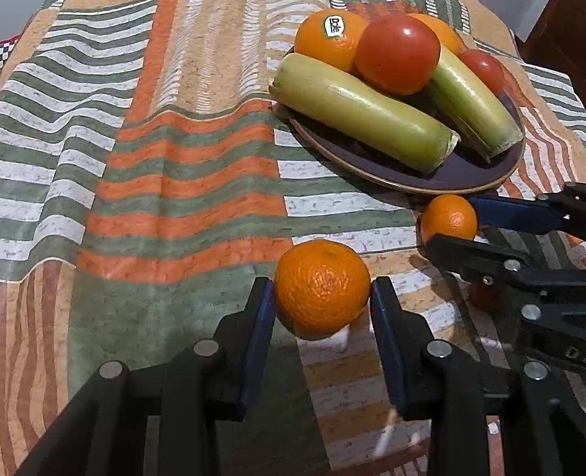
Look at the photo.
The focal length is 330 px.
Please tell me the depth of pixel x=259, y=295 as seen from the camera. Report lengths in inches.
Approx. 4.3 in.
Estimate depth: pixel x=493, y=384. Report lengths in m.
Approx. 0.063 m.
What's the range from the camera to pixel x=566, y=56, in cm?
Approx. 120.0 cm.
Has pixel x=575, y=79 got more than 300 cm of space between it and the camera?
No.
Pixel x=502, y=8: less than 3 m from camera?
Yes.
